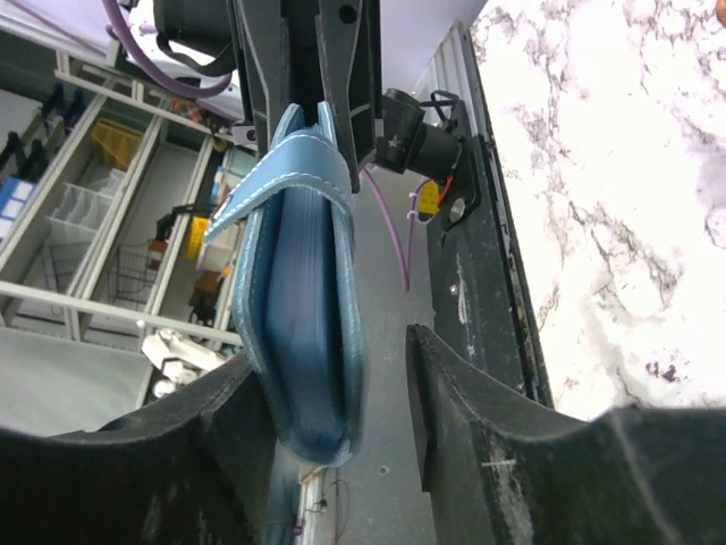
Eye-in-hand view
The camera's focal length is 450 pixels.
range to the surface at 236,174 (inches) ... 106.6
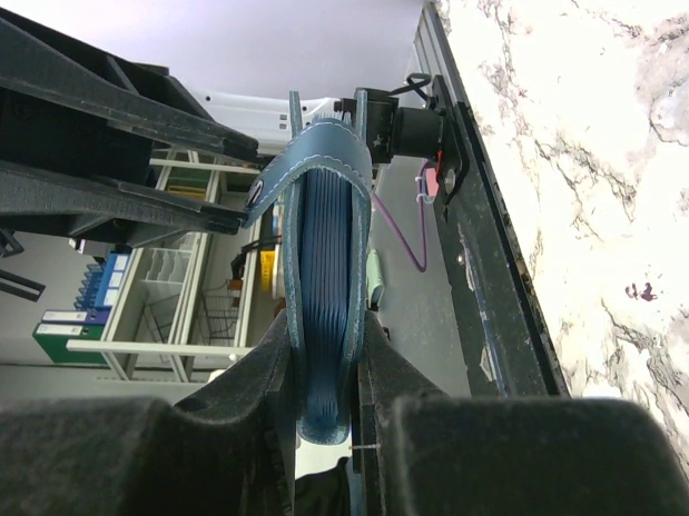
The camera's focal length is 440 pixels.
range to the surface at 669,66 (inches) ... 8.8
